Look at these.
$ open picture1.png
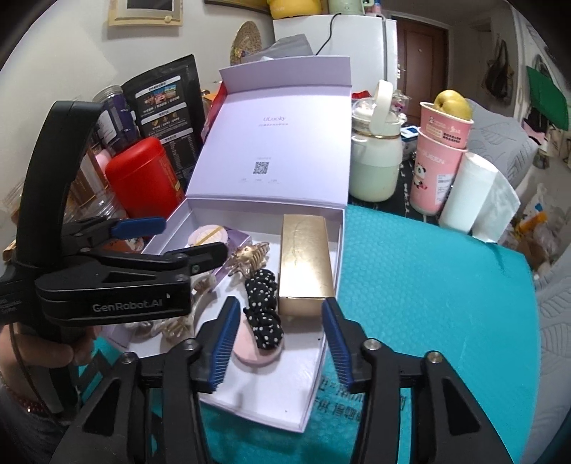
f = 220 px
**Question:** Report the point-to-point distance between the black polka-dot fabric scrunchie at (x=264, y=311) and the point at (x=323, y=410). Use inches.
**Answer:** 4.2

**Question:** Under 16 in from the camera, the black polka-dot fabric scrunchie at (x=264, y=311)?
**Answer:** Yes.

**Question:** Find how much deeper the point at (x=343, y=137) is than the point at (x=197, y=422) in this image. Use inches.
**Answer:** 8.3

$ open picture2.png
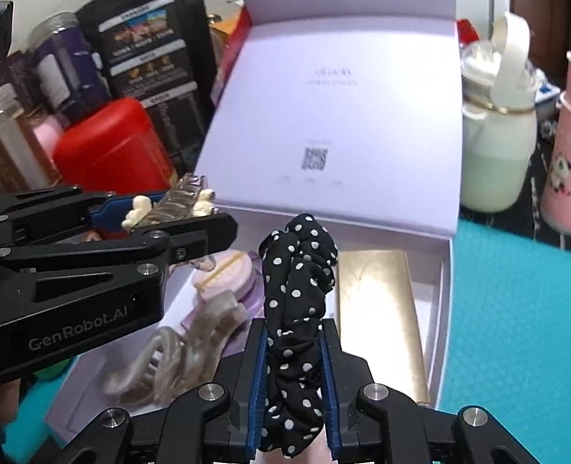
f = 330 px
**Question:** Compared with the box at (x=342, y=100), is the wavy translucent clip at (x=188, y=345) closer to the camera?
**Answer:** Yes.

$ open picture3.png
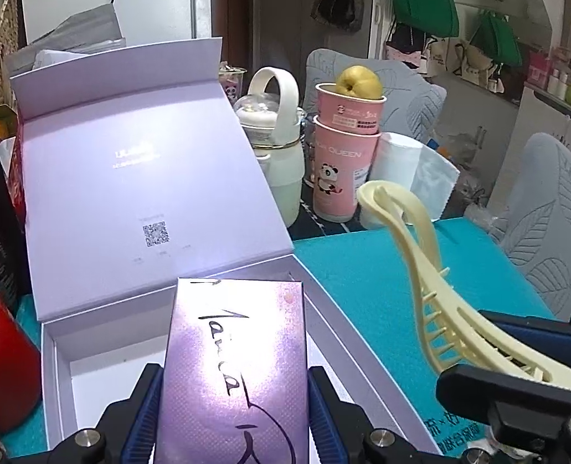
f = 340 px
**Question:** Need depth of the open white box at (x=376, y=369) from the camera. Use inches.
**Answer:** 8.7

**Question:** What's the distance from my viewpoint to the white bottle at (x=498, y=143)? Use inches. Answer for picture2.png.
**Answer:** 9.1

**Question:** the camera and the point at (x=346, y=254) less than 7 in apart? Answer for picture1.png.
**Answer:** No.

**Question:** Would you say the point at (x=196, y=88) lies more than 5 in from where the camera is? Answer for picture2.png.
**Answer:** Yes.

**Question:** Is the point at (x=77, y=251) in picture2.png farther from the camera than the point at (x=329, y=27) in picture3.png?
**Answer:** No.

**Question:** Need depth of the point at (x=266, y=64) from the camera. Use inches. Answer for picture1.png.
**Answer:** 10.7

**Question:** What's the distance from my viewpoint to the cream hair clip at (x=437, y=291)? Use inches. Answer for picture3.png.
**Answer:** 3.7

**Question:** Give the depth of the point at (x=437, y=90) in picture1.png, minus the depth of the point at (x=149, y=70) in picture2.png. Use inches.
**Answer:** 71.9

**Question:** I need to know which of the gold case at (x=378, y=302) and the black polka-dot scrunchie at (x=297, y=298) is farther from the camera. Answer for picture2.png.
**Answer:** gold case

